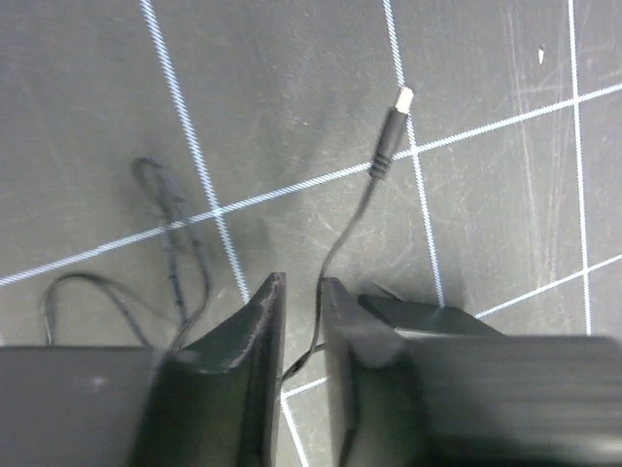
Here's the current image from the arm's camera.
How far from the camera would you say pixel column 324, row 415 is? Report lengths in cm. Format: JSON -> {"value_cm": 22.0}
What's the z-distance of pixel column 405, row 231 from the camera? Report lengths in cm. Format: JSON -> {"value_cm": 20.6}
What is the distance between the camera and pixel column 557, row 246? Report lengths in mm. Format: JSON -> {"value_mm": 234}
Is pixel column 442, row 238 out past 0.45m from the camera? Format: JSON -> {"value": false}
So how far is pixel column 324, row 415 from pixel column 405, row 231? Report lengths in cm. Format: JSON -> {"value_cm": 11.6}
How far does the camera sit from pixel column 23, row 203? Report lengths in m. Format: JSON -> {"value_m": 0.160}
